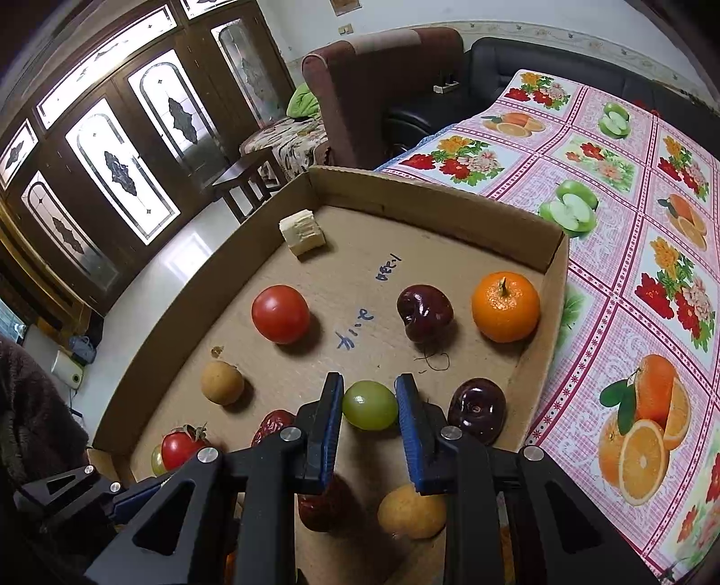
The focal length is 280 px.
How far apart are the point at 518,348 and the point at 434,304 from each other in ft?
0.173

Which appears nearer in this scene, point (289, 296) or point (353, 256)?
point (289, 296)

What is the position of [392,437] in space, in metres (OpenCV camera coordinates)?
(0.012, 0.060, 0.121)

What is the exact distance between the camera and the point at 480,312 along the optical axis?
0.414ft

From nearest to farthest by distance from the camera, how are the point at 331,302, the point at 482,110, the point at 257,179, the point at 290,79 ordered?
the point at 331,302 → the point at 482,110 → the point at 257,179 → the point at 290,79

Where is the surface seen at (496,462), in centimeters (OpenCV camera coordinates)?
(3.8, 4.5, 6.6)

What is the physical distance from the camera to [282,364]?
0.155 meters

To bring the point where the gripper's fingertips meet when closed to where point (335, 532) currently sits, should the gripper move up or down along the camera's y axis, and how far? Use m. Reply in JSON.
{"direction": "down", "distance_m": 0.068}

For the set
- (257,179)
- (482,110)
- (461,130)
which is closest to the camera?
(461,130)

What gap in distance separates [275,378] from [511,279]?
5.40 inches

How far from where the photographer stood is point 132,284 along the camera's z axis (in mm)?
2166

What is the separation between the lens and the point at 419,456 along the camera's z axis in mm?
71

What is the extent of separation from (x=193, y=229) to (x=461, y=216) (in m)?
2.852

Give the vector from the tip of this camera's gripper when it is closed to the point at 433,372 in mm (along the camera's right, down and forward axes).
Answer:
(32, -5, 5)

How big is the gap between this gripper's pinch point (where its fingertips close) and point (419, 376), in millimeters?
26

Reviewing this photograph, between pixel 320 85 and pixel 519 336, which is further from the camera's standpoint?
pixel 320 85

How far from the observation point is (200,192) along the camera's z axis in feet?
7.619

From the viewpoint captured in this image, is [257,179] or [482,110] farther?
[257,179]

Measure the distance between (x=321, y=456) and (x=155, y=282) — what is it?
8.887ft

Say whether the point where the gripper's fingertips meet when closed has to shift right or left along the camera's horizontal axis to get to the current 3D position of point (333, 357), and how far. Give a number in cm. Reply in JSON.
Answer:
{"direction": "left", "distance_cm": 2.0}

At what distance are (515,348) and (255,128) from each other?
320.9 cm

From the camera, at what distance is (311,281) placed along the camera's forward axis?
0.610 feet

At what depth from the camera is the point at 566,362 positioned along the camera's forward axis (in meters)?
0.121

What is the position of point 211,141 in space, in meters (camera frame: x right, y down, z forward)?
(-1.573, -1.698, 2.087)

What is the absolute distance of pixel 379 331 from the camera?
6.02 inches

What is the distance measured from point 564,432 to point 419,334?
0.094m

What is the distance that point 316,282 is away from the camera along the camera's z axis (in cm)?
18.4
